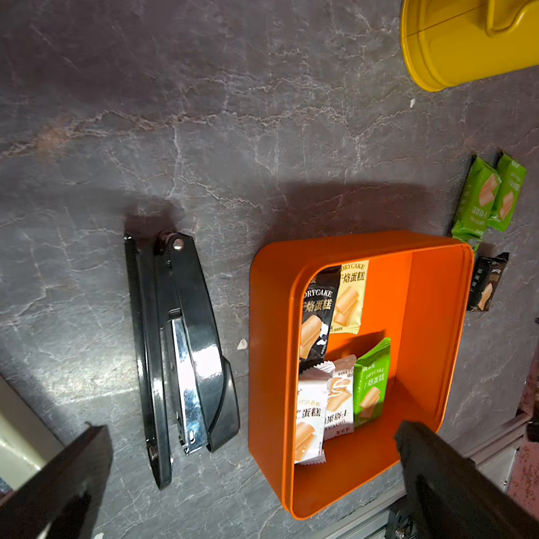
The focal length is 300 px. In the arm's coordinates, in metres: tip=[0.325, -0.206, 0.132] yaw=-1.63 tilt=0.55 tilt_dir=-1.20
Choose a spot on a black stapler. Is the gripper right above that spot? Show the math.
Black stapler: pixel (176, 337)
Where the gripper would land: (175, 322)
Gap right in the image ≈ 0.000 m
Gap up in the image ≈ -0.010 m
Image right, in the arm's axes = (cos(yaw), sin(yaw)) = (cos(-1.63), sin(-1.63)) = (-0.059, -0.998)
Image up, in the arm's axes = (-sin(yaw), cos(yaw)) = (0.998, -0.059)
Move = gap right · image right + gap up · image up = 0.000 · (-0.059, -0.998) + (-0.010) · (0.998, -0.059) = (-0.010, 0.001) m
Goal = tip + move = (0.325, -0.206) + (-0.010, 0.001) = (0.315, -0.205) m
Distance to move = √((-0.010)² + 0.001²) = 0.010 m
Lined up (within 0.02 m)? 0.010 < 0.02, so yes
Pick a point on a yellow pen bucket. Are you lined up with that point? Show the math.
Yellow pen bucket: pixel (466, 40)
Where the gripper would land: (175, 322)
Gap right in the image ≈ 0.201 m
Gap up in the image ≈ 0.162 m
Image right, in the arm's axes = (cos(yaw), sin(yaw)) = (cos(-1.63), sin(-1.63)) = (-0.059, -0.998)
Image up, in the arm's axes = (-sin(yaw), cos(yaw)) = (0.998, -0.059)
Move = gap right · image right + gap up · image up = 0.201 · (-0.059, -0.998) + 0.162 · (0.998, -0.059) = (0.150, -0.210) m
Goal = tip + move = (0.325, -0.206) + (0.150, -0.210) = (0.475, -0.416) m
Distance to move = √(0.150² + (-0.210)²) = 0.258 m
Lined up (within 0.02 m)? 0.258 ≥ 0.02, so no
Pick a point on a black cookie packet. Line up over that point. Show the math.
Black cookie packet: pixel (488, 266)
Where the gripper would land: (175, 322)
Gap right in the image ≈ 0.371 m
Gap up in the image ≈ -0.015 m (measured in the arm's xy plane; from this camera angle, the point appears above the landing spot)
Image right, in the arm's axes = (cos(yaw), sin(yaw)) = (cos(-1.63), sin(-1.63)) = (-0.059, -0.998)
Image up, in the arm's axes = (-sin(yaw), cos(yaw)) = (0.998, -0.059)
Move = gap right · image right + gap up · image up = 0.371 · (-0.059, -0.998) + (-0.015) · (0.998, -0.059) = (-0.037, -0.369) m
Goal = tip + move = (0.325, -0.206) + (-0.037, -0.369) = (0.288, -0.575) m
Distance to move = √((-0.037)² + (-0.369)²) = 0.371 m
Already lined up (within 0.02 m)? 0.371 ≥ 0.02, so no
